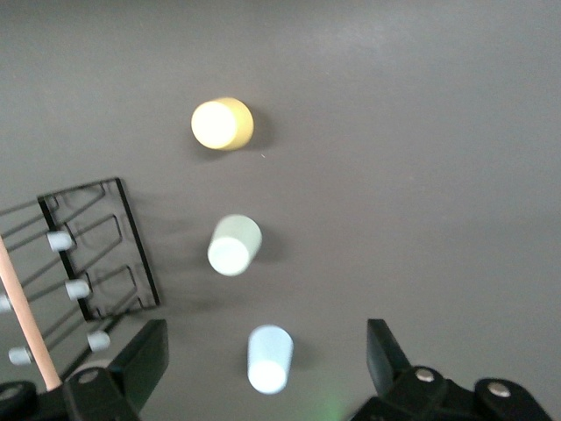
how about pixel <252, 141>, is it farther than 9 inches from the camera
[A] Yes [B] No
A
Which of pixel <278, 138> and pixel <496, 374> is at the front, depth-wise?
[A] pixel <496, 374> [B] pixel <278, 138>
B
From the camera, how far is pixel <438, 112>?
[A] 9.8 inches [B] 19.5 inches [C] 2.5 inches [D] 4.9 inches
B
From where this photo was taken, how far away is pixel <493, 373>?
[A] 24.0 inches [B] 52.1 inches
A
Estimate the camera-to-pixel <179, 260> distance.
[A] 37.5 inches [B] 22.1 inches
B
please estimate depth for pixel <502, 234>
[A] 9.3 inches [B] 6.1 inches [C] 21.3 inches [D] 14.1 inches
C
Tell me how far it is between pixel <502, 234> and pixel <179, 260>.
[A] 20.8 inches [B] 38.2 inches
A
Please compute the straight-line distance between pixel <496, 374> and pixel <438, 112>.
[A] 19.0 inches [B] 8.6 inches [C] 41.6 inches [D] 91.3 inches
A
